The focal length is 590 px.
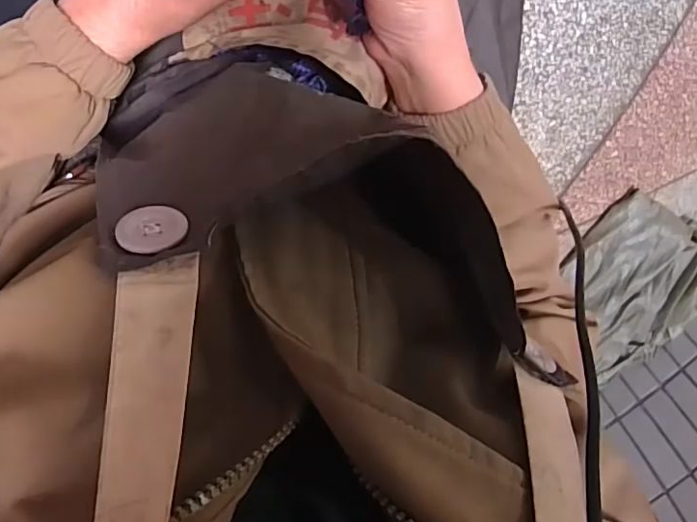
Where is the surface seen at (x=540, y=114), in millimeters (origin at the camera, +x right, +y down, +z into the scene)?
(360, -252, 1027)

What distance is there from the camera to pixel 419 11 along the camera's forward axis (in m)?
0.28

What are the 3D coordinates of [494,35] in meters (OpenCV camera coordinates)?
(0.124, -0.175, 0.446)

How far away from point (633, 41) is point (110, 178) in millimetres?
1082

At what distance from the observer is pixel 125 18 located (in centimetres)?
25.4

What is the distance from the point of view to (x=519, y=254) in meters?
0.36

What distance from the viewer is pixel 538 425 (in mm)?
203

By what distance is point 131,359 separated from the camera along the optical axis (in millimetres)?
166

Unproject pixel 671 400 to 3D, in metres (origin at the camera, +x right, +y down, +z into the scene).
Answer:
(0.761, 0.356, 1.213)

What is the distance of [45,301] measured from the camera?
17.5cm

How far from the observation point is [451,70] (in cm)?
30.5

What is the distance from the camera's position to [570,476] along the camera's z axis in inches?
7.52

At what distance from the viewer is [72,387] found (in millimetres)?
162
